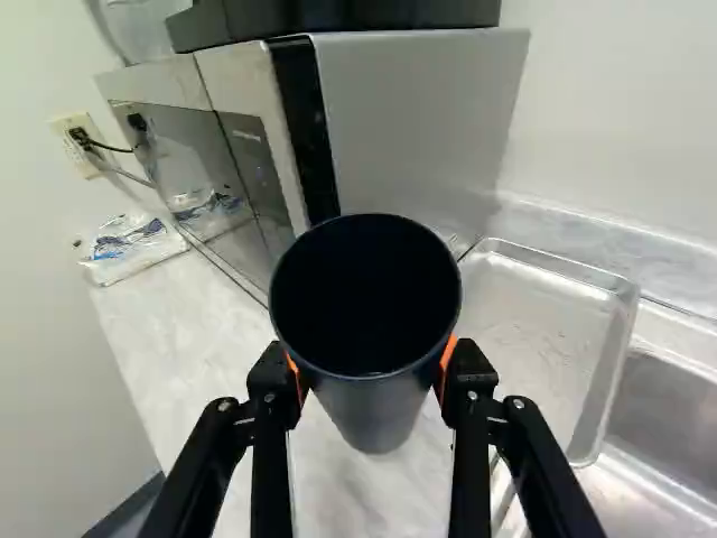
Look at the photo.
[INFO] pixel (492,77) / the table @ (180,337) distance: 21.0 in
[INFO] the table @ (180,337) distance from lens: 15.8 in
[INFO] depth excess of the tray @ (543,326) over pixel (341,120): 8.1 in
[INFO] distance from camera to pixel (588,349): 13.5 in
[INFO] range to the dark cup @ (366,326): 7.2 in
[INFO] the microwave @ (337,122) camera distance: 6.7 in
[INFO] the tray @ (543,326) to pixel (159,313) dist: 23.6 in
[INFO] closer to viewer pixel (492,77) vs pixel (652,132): Pixel (492,77)
